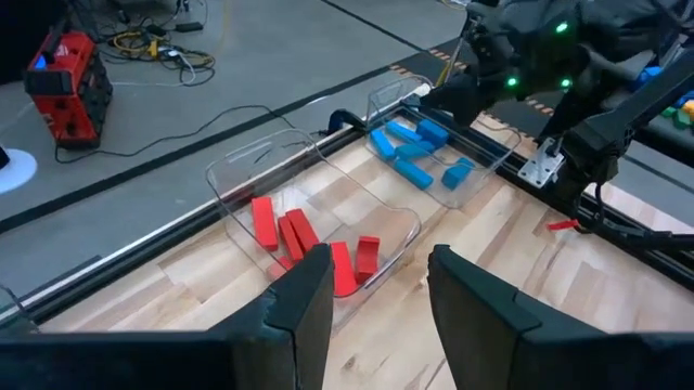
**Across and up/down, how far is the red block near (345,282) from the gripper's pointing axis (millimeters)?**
Left 17 millimeters / down 207 millimeters

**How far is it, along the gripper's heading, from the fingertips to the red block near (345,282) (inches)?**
11.9 inches

